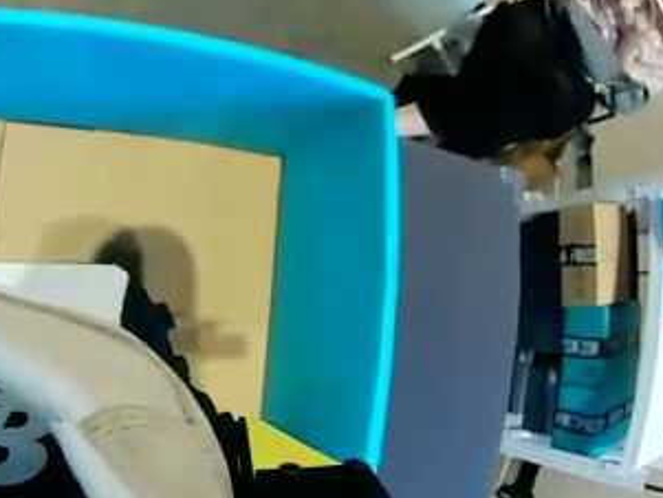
**Find the distance between pixel (556,477) and the camera. In cm, please. Leave out the unit.**
157.5

**Relative to the camera, is pixel (379,34) farther off than pixel (351,192)?**
Yep

**From the camera, how far is pixel (604,217) (cm)? Leave out the unit.**
117.5

**i need the depth for pixel (382,109)
In cm, please. Leave out the unit.**
24.7

**What is the depth value of pixel (3,93) (cm)? Leave out the unit.**
21.4

**how about pixel (496,371), is it farther than 22 cm from the camera**
Yep

